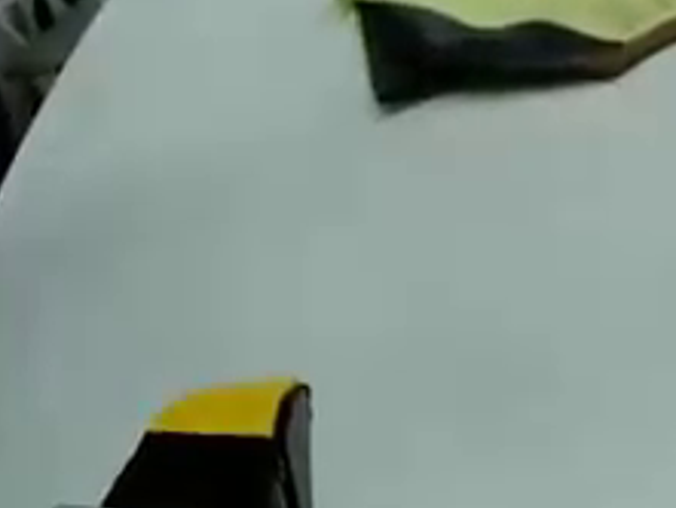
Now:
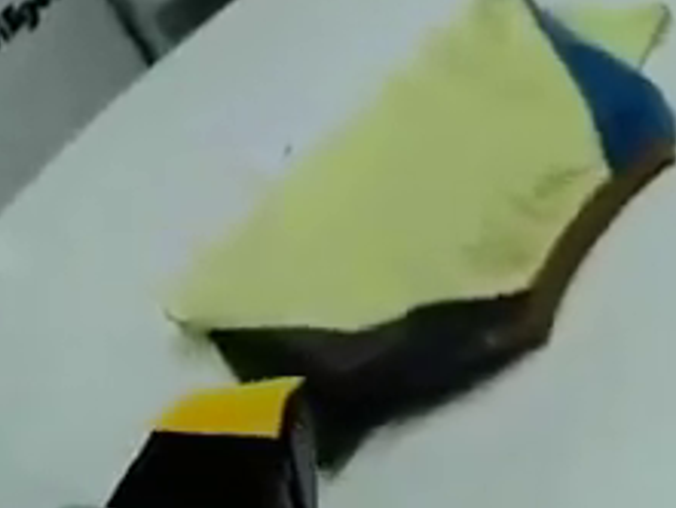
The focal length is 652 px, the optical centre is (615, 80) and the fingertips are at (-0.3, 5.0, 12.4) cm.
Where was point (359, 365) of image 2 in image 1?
[460, 40]
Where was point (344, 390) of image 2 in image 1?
[439, 56]
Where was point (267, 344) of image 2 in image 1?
[398, 17]
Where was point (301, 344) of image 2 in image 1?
[425, 23]
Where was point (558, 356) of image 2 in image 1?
[627, 96]
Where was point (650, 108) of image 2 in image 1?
out of view
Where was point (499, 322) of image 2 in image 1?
[588, 54]
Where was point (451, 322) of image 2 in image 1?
[551, 39]
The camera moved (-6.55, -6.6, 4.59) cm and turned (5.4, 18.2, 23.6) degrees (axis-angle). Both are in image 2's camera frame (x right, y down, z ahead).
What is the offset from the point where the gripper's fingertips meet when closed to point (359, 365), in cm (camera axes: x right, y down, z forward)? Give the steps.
Match in image 1: (460, 40)
Lens distortion: too large to triangulate
Estimated depth ~ 27.1 cm
Right of the camera ~ -12.2 cm
Down from the camera ~ 13.5 cm
From the fingertips = (right, down, depth) - fingertips = (-12.2, 13.5, 27.1) - (-0.3, 5.0, 12.4) = (-11.9, 8.5, 14.7) cm
Is that point where the fingertips would close? no
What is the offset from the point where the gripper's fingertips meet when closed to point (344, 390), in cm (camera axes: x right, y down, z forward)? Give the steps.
Match in image 1: (439, 56)
Lens distortion: too large to triangulate
Estimated depth ~ 26.2 cm
Right of the camera ~ -12.8 cm
Down from the camera ~ 14.5 cm
From the fingertips = (right, down, depth) - fingertips = (-12.8, 14.5, 26.2) - (-0.3, 5.0, 12.4) = (-12.5, 9.5, 13.8) cm
Is that point where the fingertips would close? no
